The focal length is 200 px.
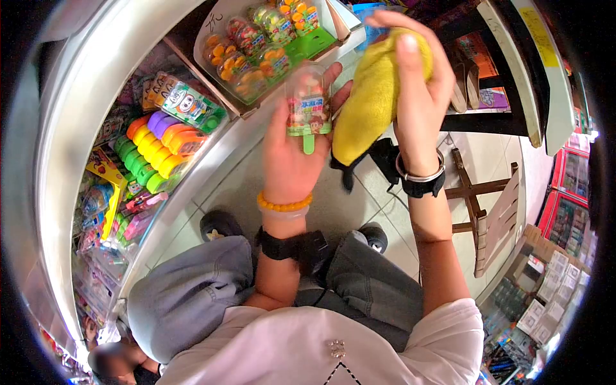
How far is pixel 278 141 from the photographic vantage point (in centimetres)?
18.3

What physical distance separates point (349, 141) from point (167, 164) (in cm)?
27.8

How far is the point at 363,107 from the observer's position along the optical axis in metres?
0.155

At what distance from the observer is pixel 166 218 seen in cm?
39.0

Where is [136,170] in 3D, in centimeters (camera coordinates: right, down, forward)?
(-29.7, -3.2, 25.6)

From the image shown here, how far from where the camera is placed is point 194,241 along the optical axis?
549 millimetres

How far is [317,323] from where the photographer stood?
201 millimetres

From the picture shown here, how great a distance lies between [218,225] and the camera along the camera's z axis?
0.507 metres

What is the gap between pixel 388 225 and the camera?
609 mm

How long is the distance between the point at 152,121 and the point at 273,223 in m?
0.266

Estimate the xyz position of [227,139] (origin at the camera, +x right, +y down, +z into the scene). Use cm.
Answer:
(-14.9, -9.5, 36.3)

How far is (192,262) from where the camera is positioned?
0.930 feet

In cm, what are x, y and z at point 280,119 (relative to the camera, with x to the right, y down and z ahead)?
(-2.0, -6.3, 17.4)

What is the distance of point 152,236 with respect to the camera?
381mm
